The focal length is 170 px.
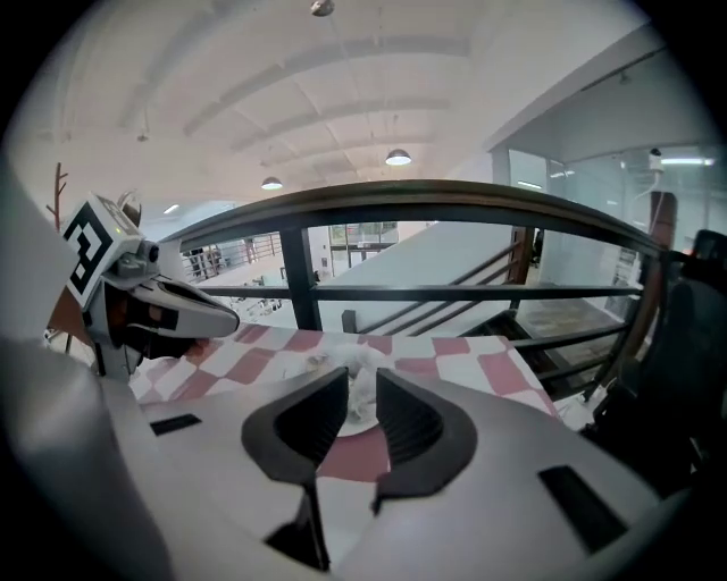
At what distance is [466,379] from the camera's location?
0.21 meters

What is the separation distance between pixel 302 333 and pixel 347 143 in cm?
556.9

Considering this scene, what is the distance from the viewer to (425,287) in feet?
1.25

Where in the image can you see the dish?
[348, 422]

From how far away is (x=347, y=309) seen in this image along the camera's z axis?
2.16 m

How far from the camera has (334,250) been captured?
7.69 metres

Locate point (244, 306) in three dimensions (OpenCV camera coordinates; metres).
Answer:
(-3.723, 0.615, 4.684)

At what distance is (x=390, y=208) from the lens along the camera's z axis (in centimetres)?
31.1

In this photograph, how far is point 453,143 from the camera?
2.84m

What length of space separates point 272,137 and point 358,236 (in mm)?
4731

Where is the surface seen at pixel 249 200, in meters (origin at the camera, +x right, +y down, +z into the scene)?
(-3.551, -2.678, 4.371)

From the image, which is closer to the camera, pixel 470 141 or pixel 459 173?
pixel 470 141

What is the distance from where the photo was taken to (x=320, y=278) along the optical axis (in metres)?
8.00

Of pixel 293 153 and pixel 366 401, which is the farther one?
pixel 293 153

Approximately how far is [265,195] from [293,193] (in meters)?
6.39

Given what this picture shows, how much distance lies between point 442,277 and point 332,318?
4.783ft

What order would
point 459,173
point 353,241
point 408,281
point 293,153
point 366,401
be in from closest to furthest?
1. point 366,401
2. point 408,281
3. point 459,173
4. point 293,153
5. point 353,241

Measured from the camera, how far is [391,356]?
269mm
